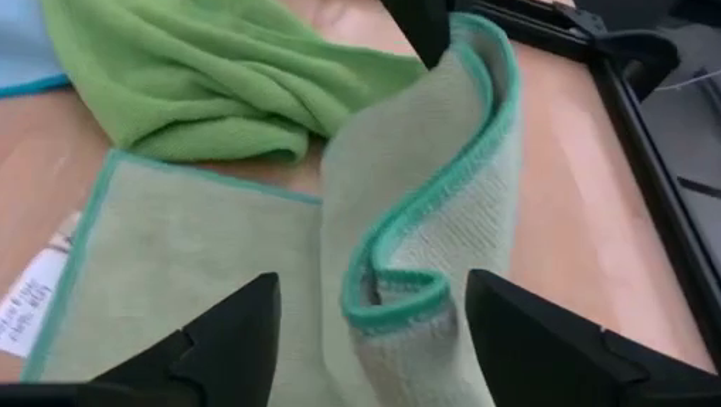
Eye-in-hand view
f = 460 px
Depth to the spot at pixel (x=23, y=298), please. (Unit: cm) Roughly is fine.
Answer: 20
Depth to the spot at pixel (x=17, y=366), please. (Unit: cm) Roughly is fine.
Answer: 18
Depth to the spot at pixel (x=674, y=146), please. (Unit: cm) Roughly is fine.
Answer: 228
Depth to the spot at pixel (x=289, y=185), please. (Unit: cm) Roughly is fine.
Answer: 29
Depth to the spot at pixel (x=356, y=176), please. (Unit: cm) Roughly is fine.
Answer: 21
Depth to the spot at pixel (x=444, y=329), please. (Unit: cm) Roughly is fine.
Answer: 13
